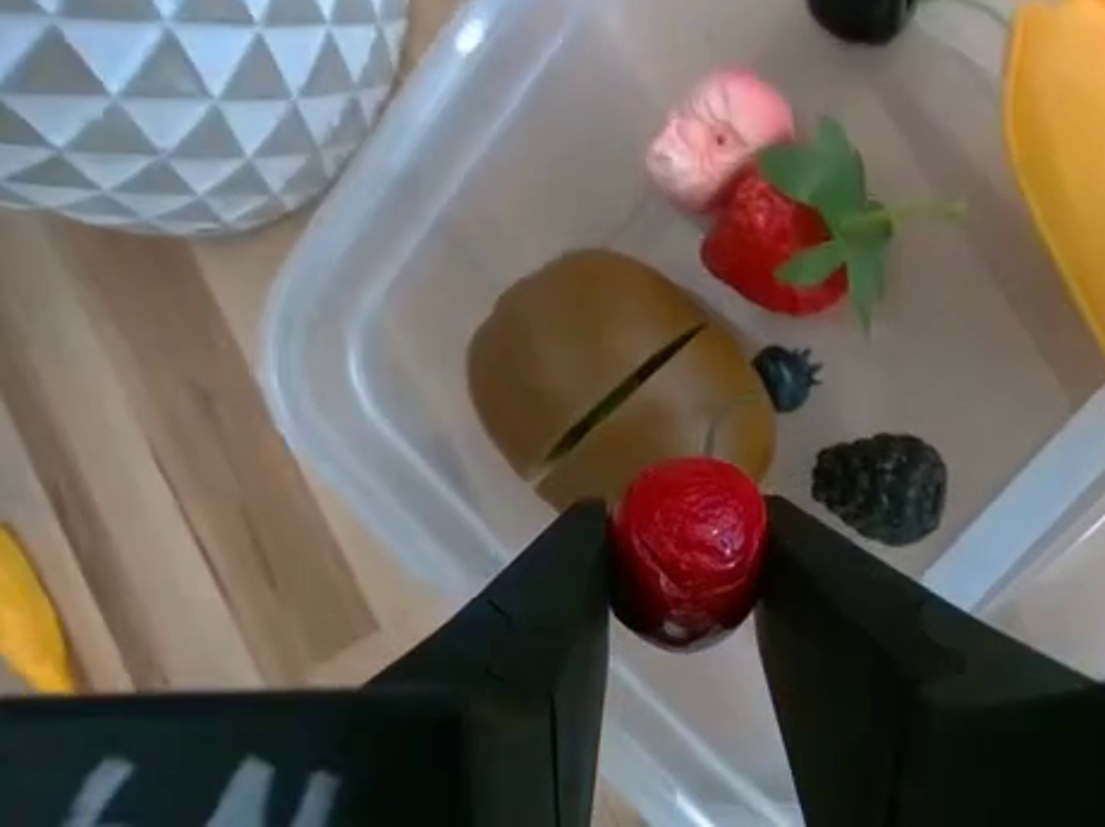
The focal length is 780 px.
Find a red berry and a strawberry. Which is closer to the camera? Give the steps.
Red berry: pixel (690, 529), depth ≈ 8.9 cm
Strawberry: pixel (785, 237), depth ≈ 15.0 cm
Depths: 8.9 < 15.0
Closer to the camera: red berry
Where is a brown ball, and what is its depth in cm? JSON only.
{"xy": [601, 397], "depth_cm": 14.4}
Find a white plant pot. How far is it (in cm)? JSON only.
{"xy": [120, 75], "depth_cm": 14.0}
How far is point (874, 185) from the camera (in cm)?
17.4
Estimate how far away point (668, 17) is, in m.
0.186
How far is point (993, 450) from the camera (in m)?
0.170
